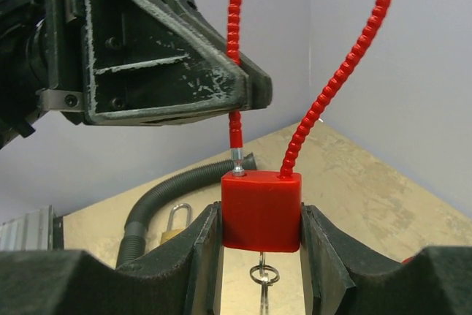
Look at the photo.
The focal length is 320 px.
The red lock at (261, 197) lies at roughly 5 inches from the camera.
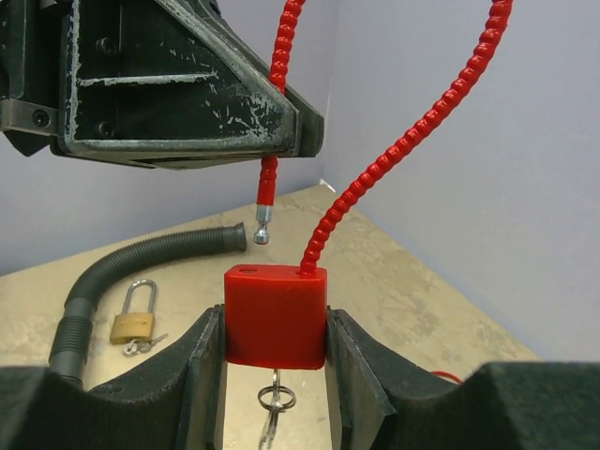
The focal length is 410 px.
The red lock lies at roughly 5 inches from the camera.
